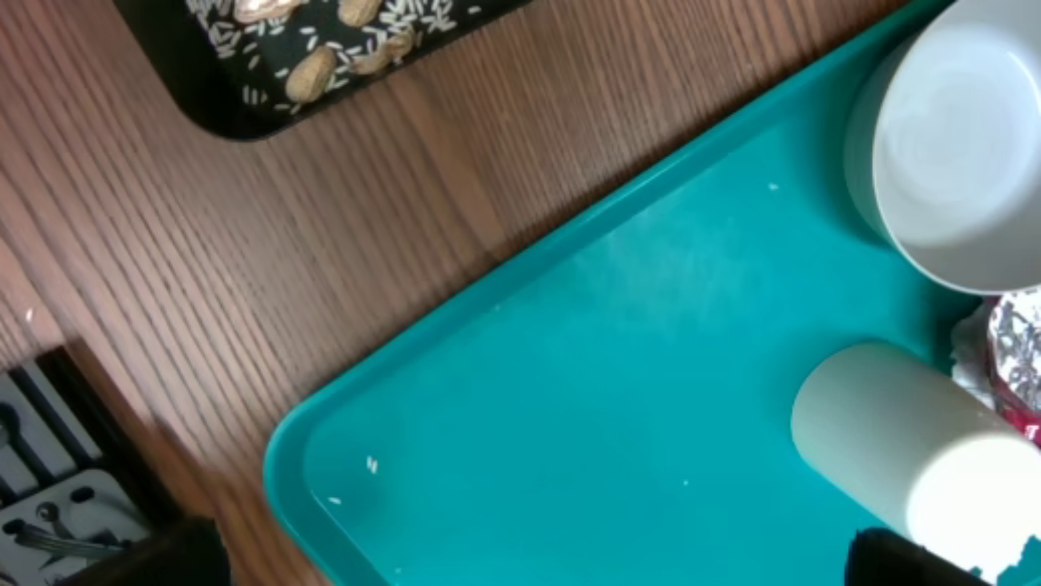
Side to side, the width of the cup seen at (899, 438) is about 6.1 centimeters.
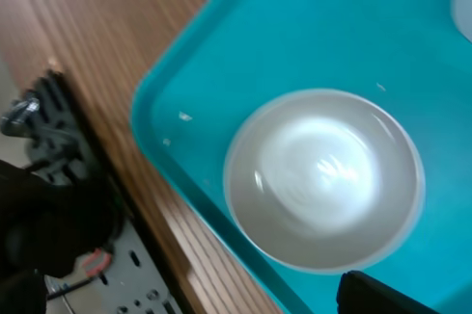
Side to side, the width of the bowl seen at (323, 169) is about 13.0 centimeters.
